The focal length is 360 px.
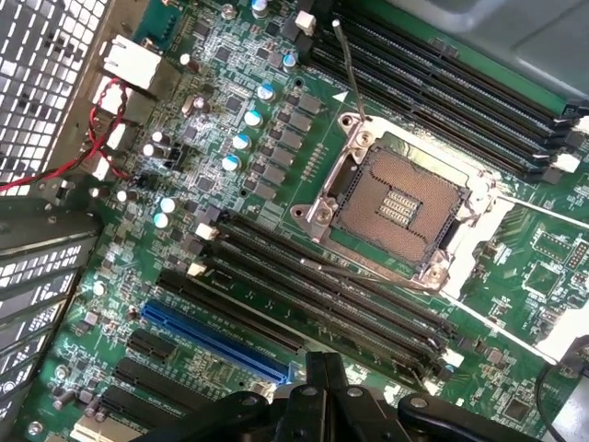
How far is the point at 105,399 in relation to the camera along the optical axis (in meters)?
0.208

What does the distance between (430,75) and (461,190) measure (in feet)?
0.206

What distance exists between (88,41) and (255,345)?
0.176 metres

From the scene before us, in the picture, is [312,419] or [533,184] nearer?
[312,419]

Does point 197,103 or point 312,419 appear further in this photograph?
point 197,103

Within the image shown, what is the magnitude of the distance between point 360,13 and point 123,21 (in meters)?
0.117

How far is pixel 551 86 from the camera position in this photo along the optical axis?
18.6 centimetres

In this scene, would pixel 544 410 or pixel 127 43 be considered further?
pixel 544 410

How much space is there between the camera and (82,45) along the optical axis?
0.508 feet

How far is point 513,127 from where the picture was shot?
0.623ft

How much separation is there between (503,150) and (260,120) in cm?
13.2

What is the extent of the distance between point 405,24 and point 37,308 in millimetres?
243

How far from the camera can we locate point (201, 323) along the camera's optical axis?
212mm

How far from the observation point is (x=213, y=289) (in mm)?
176

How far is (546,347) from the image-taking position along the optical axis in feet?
0.524

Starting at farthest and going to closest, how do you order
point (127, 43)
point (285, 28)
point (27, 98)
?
point (285, 28), point (127, 43), point (27, 98)

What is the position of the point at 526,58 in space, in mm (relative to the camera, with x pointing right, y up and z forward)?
(116, 83, 178)

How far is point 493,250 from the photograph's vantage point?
202 mm

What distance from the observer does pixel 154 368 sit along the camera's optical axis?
0.217 meters

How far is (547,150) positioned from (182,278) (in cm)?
20.8

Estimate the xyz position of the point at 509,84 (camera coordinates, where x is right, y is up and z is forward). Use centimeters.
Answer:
(11.4, 7.5, 18.9)

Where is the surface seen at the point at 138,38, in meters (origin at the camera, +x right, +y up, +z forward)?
(-0.079, 0.096, 0.184)

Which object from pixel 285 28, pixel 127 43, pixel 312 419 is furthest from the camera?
pixel 285 28
